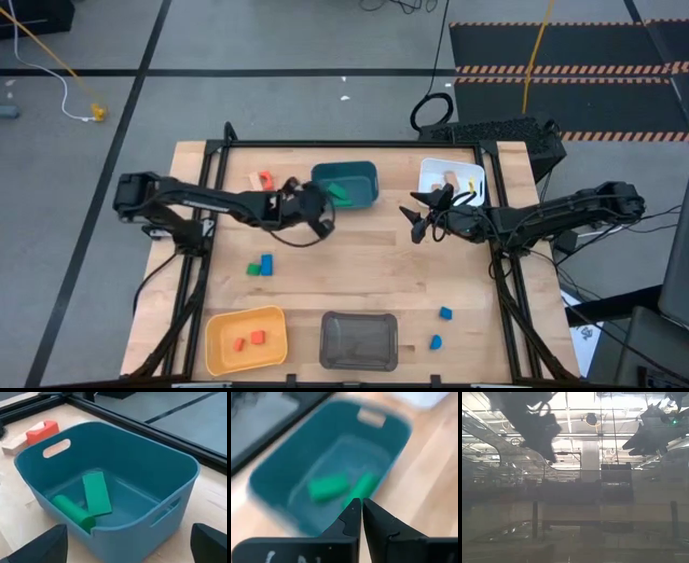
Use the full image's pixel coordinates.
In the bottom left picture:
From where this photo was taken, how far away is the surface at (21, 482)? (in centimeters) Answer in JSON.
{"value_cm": 41.8}
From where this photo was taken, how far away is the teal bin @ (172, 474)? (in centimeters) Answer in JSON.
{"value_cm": 31.9}
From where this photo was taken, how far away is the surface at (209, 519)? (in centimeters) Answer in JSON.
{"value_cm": 32.3}
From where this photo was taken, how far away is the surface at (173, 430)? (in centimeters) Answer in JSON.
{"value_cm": 230.4}
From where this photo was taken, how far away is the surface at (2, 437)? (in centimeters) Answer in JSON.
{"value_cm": 27.3}
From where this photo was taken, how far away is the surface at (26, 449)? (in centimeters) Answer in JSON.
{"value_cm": 34.2}
